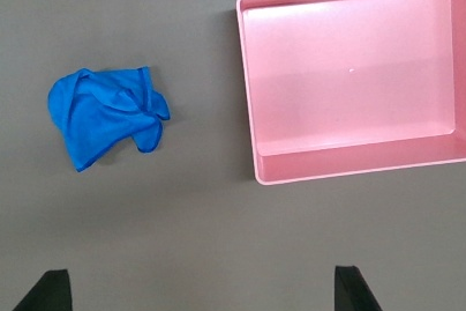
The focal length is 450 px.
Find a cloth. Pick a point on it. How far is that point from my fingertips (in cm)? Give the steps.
Where the fingertips would meet: at (204, 275), depth ~ 16.4 cm
Cloth: at (98, 110), depth ~ 62.2 cm
Ahead = object depth - fingertip depth = 62.2 - 16.4 = 45.8 cm
Right of the fingertips ~ -17.7 cm
Down from the fingertips ~ -6.3 cm
Distance = sqrt(ahead**2 + right**2 + down**2) = sqrt(45.8**2 + (-17.7)**2 + (-6.3)**2) = 49.5 cm
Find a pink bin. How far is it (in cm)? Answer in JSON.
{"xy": [373, 75], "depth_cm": 65.1}
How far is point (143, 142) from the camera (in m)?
0.64
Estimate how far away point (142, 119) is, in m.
0.62
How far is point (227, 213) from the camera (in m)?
0.69
